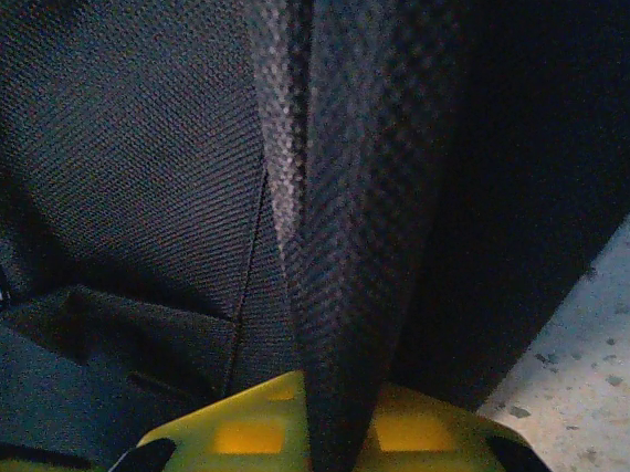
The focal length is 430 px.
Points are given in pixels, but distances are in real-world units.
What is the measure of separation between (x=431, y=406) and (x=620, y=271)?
3.9 cm

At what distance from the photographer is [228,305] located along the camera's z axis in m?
0.111

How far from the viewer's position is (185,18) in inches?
3.63

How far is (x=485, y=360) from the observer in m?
0.086

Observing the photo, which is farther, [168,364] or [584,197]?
[168,364]

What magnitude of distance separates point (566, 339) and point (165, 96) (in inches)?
3.91

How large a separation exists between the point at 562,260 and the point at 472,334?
0.072 ft

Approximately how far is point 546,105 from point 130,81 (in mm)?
90

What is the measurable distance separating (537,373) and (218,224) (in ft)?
0.251

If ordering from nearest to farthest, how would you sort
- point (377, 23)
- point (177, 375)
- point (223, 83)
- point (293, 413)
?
point (377, 23) < point (293, 413) < point (223, 83) < point (177, 375)

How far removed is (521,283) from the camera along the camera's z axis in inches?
3.13

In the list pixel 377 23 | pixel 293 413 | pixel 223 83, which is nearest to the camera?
pixel 377 23

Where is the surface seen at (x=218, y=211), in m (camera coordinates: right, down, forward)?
(-0.023, -0.006, 0.105)

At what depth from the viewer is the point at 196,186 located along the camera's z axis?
0.106 m

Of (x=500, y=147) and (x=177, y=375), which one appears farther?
(x=177, y=375)

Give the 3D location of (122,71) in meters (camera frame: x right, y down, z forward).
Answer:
(-0.046, -0.039, 0.103)

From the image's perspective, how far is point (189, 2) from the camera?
9.0 cm

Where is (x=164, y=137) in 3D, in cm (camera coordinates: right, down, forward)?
(-3.6, -2.4, 10.5)

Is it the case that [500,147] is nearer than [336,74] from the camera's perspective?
No

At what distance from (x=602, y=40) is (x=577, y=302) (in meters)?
0.044

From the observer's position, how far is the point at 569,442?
3.11 inches

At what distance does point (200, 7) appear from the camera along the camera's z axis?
0.090 meters

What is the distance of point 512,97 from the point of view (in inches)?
2.74
